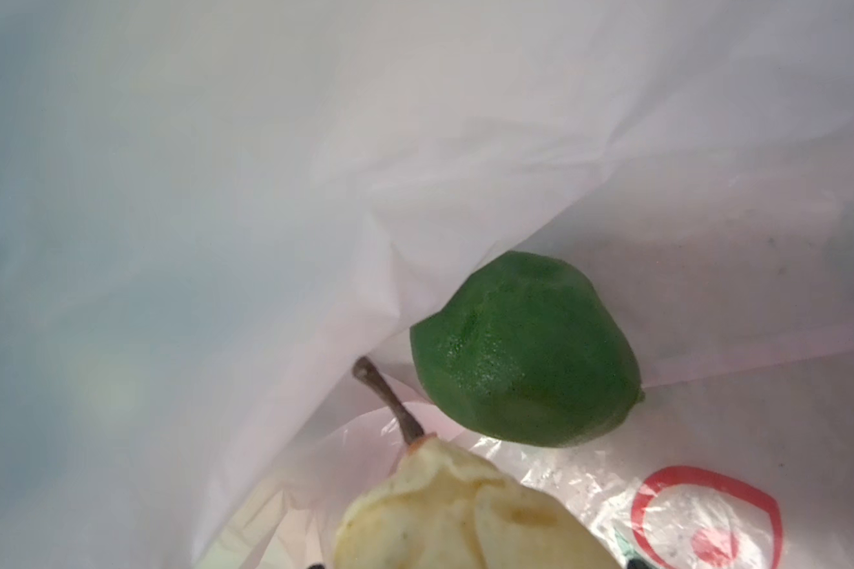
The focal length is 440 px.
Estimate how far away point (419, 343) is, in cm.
16.2
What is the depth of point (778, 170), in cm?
16.1
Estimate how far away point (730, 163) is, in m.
0.168
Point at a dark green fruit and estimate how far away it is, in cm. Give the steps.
Pixel: (522, 356)
Edge pixels: (470, 276), (575, 443)
Apparent span = √((575 − 470)² + (443 − 276)²) = 197 px
Real span ≈ 6.4 cm
Depth = focal length × real span ÷ apparent span = 440 × 6.4 ÷ 197 = 14.3 cm
